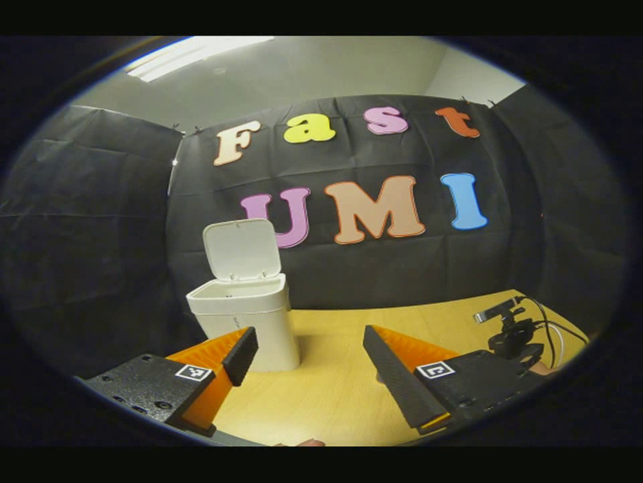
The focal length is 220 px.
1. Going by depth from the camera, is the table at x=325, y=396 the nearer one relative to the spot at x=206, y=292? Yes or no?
yes
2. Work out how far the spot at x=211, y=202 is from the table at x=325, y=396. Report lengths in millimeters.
Estimated: 964 millimeters.
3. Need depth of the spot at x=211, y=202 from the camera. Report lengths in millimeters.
It's 886 millimeters away.
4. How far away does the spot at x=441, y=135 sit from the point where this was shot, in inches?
The depth is 27.4 inches.
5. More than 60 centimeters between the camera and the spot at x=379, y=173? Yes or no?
yes
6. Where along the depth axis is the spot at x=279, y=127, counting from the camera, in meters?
I'd say 0.854 meters.
